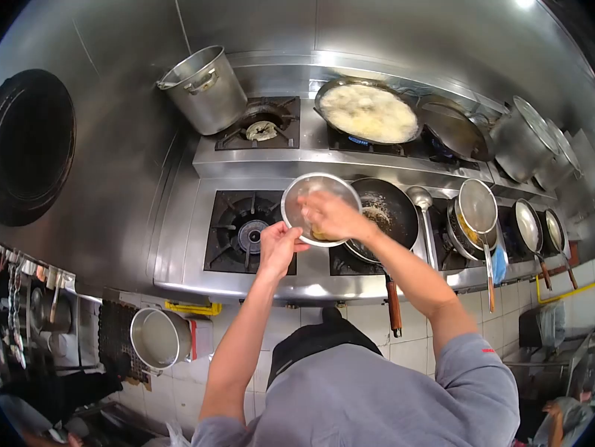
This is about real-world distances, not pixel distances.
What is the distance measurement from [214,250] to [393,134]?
700 mm

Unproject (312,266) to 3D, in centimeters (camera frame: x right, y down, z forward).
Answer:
(4.6, 13.8, 72.3)

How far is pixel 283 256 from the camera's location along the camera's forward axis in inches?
16.05

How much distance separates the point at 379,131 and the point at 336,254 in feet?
1.382

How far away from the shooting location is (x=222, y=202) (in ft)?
2.591

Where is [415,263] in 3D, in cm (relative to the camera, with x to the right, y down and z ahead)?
(20.7, 6.9, 36.0)

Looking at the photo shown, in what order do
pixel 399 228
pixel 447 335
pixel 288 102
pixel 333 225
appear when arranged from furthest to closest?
pixel 288 102 > pixel 399 228 > pixel 333 225 > pixel 447 335

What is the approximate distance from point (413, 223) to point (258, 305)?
23.45 inches

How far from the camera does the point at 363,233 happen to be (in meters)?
0.413

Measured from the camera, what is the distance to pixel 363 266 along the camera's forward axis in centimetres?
69.0

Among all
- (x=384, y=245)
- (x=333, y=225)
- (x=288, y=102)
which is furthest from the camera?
(x=288, y=102)

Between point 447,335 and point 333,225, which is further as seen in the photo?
point 333,225

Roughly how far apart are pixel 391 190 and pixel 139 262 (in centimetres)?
89.1

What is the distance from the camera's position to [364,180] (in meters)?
0.772

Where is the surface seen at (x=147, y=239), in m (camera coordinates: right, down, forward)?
(-0.501, 0.053, 0.644)

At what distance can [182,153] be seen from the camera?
82.7 centimetres

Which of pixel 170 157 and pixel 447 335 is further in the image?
pixel 170 157

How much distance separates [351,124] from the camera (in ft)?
2.233

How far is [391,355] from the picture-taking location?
4.086 ft

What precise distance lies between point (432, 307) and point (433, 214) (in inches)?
23.66

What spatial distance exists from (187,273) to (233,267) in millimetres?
167

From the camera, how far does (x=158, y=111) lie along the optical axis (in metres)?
0.654
